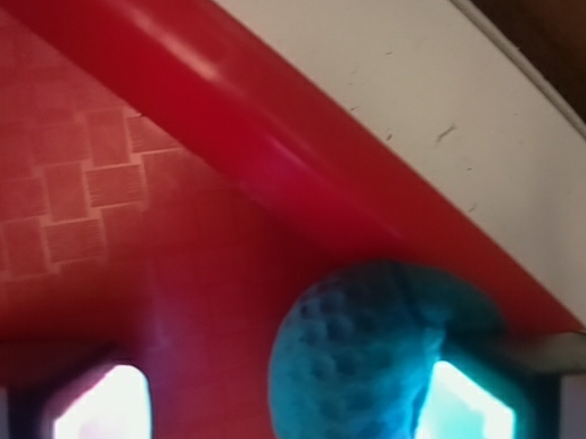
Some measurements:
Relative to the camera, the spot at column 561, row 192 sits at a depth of 10cm.
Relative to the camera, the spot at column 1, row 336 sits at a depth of 6cm.
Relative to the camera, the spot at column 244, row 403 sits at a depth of 8cm.
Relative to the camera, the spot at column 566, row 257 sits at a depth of 10cm.
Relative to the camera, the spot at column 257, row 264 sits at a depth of 8cm.
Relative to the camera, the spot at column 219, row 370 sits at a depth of 8cm.
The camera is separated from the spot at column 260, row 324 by 8cm.
